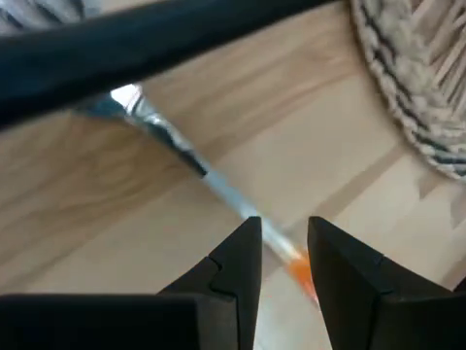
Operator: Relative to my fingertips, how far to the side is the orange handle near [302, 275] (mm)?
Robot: Right: 11 mm.
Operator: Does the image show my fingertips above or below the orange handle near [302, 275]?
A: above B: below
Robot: A: above
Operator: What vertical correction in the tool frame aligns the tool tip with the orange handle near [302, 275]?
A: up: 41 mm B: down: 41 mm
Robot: B: down: 41 mm
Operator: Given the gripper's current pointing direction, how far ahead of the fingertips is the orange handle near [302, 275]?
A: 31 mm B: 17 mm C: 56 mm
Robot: A: 31 mm
